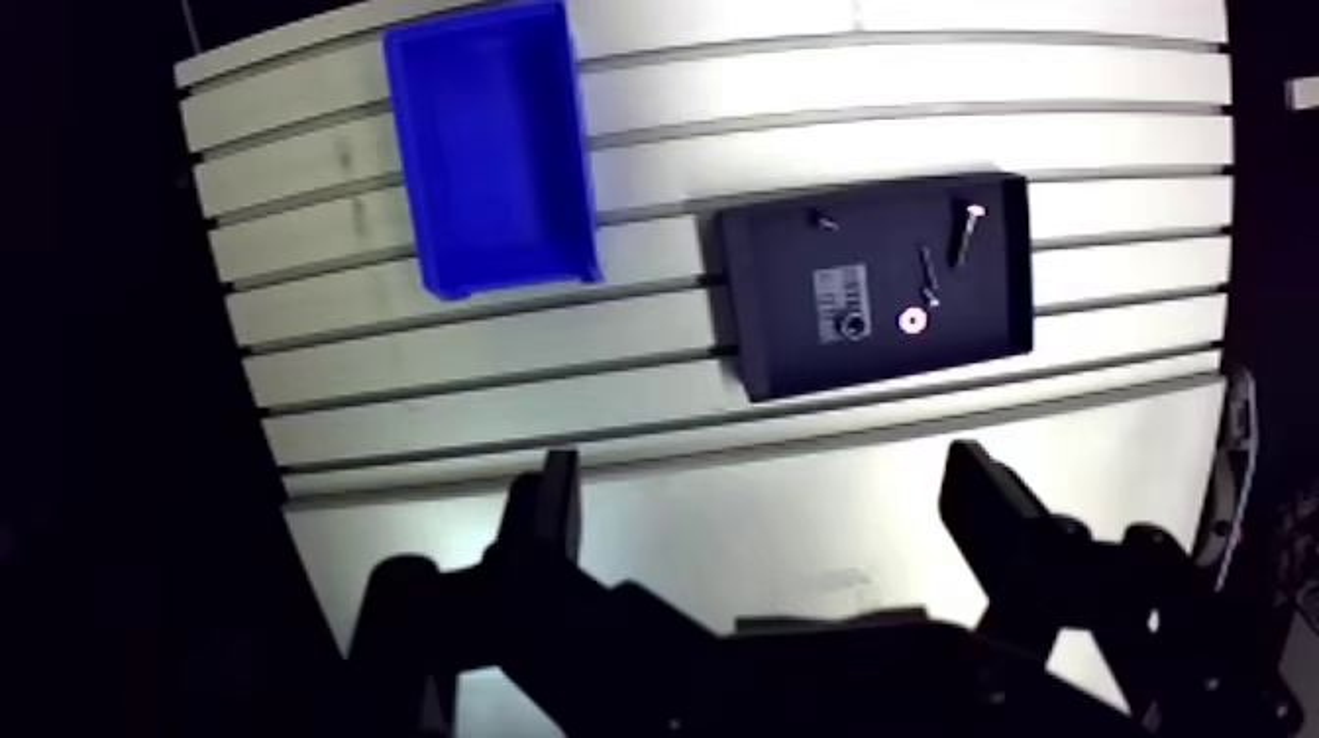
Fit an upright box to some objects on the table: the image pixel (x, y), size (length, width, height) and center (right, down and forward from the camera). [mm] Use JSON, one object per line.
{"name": "black tray", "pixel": [856, 285], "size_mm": [215, 133, 29], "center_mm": [153, -55, 483]}

